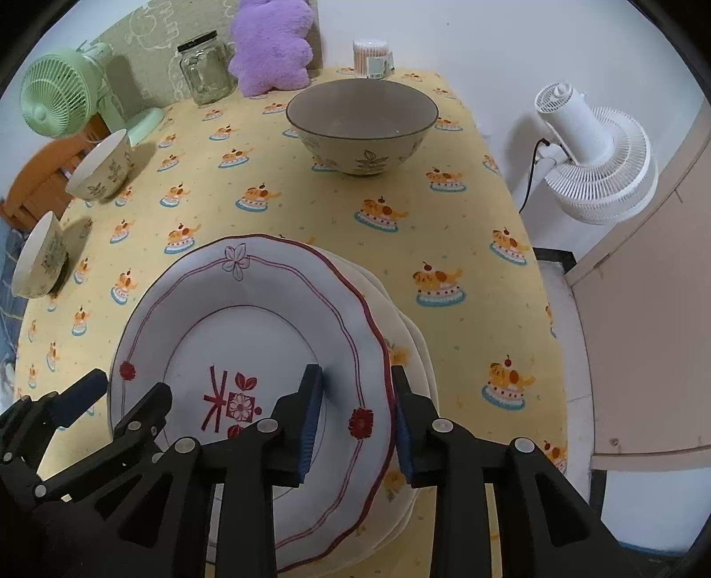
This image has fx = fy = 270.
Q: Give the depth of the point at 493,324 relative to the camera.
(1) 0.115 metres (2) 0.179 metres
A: (2) 0.179 metres
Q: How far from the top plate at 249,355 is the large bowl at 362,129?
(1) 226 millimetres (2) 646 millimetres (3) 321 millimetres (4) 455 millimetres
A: (1) 226 millimetres
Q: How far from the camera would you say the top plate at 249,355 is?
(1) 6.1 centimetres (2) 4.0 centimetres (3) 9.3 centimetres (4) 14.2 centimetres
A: (4) 14.2 centimetres
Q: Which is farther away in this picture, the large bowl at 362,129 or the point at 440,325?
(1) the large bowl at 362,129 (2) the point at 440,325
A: (1) the large bowl at 362,129
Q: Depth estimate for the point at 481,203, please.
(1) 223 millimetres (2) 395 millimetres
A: (1) 223 millimetres
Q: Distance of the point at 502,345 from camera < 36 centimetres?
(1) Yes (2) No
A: (1) Yes
